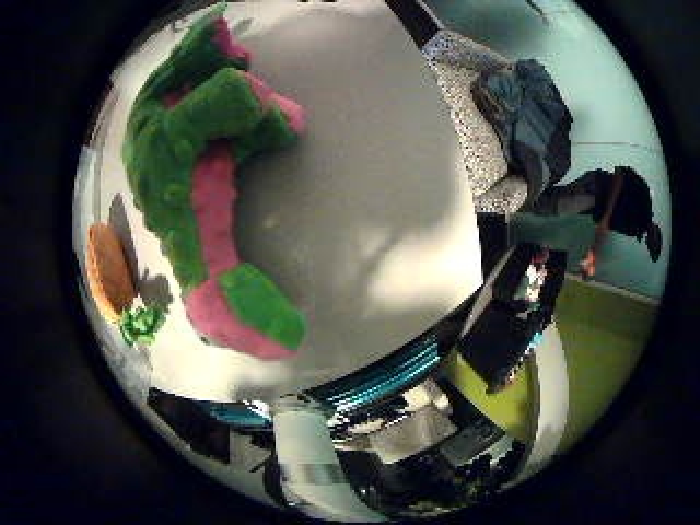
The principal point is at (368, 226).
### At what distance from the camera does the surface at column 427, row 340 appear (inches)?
9.5 in

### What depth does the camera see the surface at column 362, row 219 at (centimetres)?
13.5 cm

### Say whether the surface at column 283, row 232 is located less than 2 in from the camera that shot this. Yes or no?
No

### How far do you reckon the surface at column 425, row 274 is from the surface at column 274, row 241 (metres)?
0.147 m

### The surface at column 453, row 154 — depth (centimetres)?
16.4 cm

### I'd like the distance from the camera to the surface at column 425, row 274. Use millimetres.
166 mm

